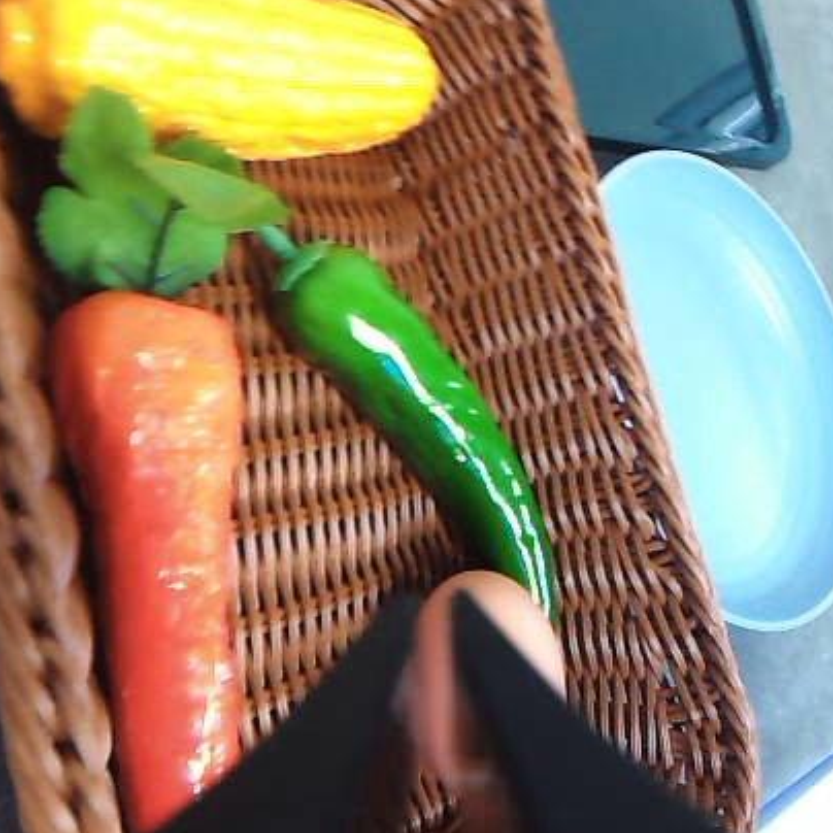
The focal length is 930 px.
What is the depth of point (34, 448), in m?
0.171
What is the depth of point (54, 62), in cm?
20.5
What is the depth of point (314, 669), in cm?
25.2
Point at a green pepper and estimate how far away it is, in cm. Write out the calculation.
Location: (343, 312)
Opposite edges: (389, 440), (464, 376)
Apparent span = sqrt((464 - 389)**2 + (440 - 376)**2) = 99 px
Real span ~ 2.9 cm
Depth = focal length * real span / apparent span = 930 * 2.9 / 99 = 27.2 cm
